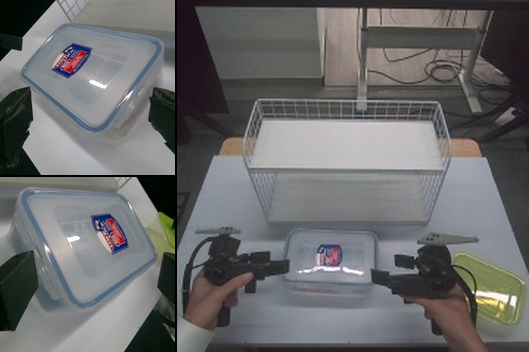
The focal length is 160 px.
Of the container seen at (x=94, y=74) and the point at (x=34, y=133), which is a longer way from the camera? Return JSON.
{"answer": "point at (x=34, y=133)"}
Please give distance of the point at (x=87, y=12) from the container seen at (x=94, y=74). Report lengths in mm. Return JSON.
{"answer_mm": 250}
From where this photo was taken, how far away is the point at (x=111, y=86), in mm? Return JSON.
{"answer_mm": 164}
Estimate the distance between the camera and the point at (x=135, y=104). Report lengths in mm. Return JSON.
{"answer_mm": 161}
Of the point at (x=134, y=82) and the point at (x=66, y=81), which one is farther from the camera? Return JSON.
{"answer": "point at (x=66, y=81)"}
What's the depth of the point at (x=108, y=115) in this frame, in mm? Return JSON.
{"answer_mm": 150}
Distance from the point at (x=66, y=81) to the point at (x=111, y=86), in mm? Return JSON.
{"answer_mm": 60}
